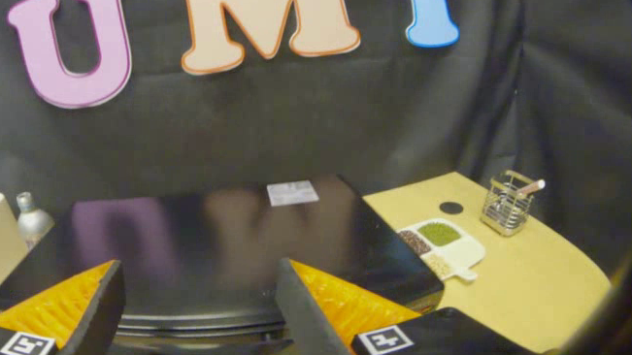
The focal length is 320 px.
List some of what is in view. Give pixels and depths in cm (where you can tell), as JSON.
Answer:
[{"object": "toaster oven", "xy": [206, 234], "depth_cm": 27.1}, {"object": "wooden table", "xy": [536, 292]}, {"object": "small black disc", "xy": [450, 207], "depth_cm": 67.5}, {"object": "white divided dish", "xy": [444, 245], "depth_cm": 52.8}, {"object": "silver bottle", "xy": [32, 219], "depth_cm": 33.2}, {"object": "dark handle bar", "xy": [196, 352]}]

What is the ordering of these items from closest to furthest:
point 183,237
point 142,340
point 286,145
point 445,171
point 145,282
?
1. point 142,340
2. point 145,282
3. point 183,237
4. point 286,145
5. point 445,171

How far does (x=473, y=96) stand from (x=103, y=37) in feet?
2.959

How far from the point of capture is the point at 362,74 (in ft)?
2.130

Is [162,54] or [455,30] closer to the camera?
[162,54]

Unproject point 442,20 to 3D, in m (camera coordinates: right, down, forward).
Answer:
(0.349, -0.404, 0.654)

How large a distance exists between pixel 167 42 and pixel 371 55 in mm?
425

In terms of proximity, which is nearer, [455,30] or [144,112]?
[144,112]

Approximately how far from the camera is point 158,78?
1.733 ft

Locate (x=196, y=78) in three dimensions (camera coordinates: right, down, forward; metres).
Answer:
(-0.222, -0.220, 0.551)

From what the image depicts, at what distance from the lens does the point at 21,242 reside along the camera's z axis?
0.397 m

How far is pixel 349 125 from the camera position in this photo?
2.271ft

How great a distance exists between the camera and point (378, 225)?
0.931 ft

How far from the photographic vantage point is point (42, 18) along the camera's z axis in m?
0.388

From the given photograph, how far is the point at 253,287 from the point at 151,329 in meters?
0.077

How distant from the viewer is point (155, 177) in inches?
24.36

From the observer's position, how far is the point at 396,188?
0.777m

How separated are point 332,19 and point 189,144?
1.375 feet
